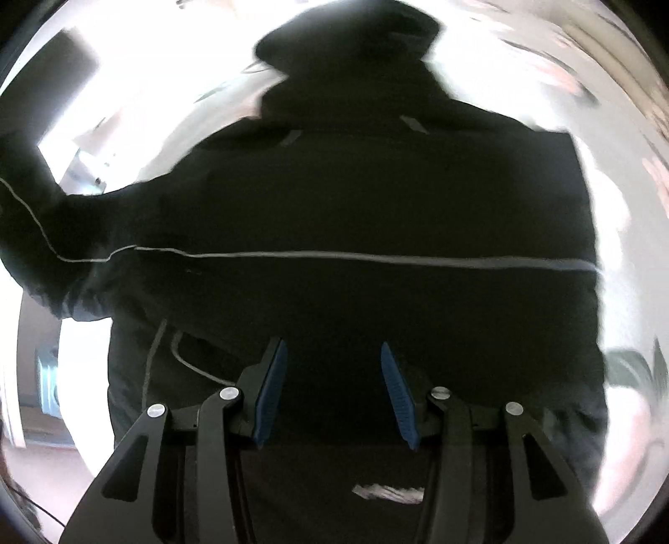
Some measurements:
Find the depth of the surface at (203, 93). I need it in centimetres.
37.0 centimetres
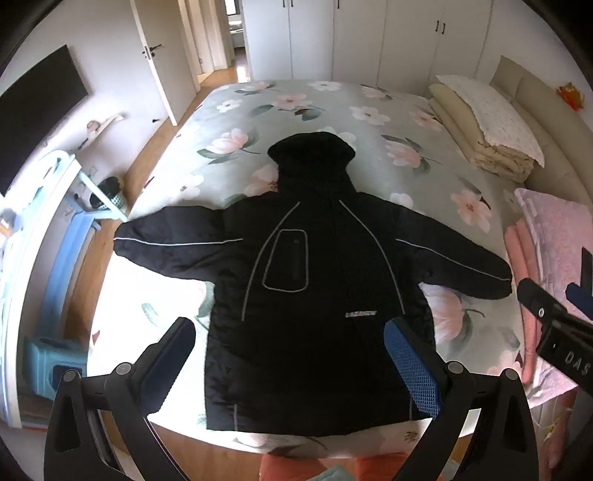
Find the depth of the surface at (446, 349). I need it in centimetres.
43.9 centimetres
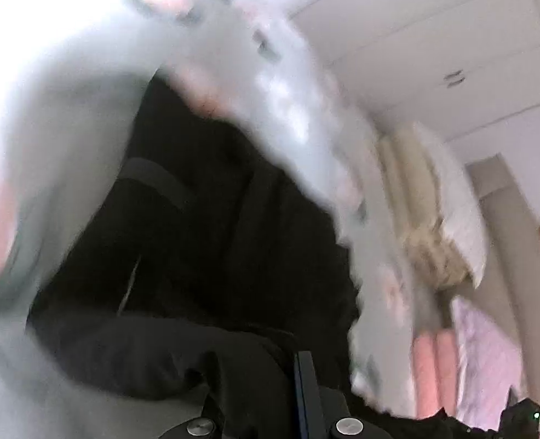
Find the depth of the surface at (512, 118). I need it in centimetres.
188.6 centimetres
